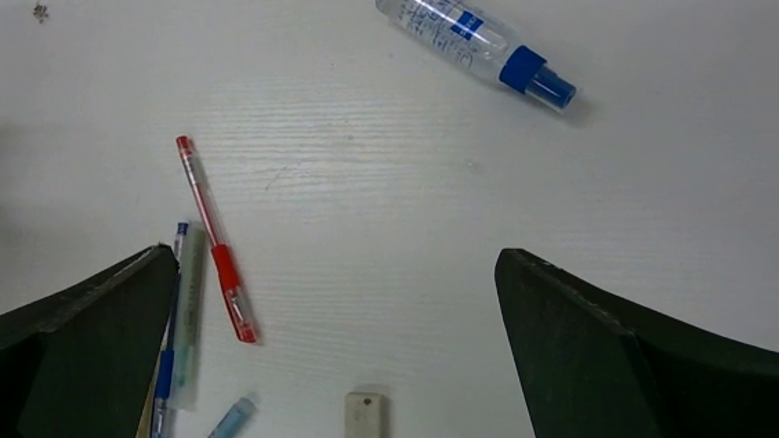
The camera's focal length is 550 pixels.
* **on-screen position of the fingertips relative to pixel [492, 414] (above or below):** above
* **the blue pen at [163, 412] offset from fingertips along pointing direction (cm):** 3.4
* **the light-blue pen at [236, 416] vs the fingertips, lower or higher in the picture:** lower
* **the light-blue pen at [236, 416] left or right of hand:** left
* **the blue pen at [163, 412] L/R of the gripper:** left
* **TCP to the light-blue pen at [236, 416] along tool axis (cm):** 2.6
